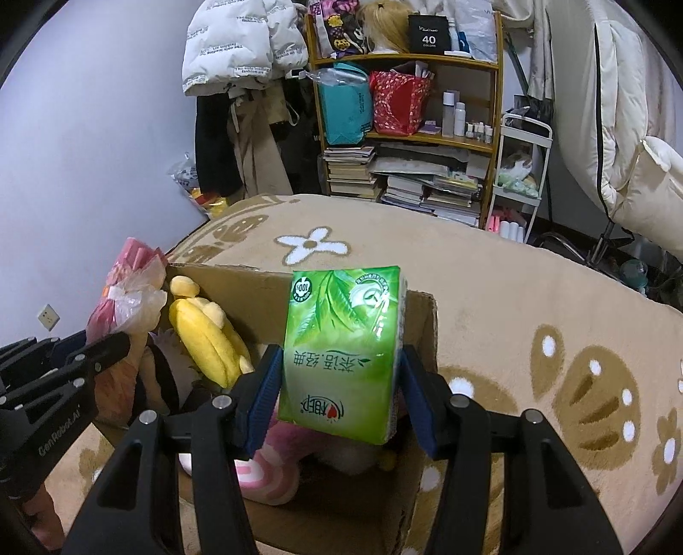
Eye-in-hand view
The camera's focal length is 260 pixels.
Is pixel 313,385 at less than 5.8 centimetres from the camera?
no

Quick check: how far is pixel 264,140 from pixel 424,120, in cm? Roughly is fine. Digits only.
65

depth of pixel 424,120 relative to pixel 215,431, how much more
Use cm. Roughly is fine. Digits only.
82

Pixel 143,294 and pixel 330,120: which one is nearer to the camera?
pixel 143,294

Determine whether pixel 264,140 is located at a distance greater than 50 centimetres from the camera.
yes

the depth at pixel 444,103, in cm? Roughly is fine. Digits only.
74

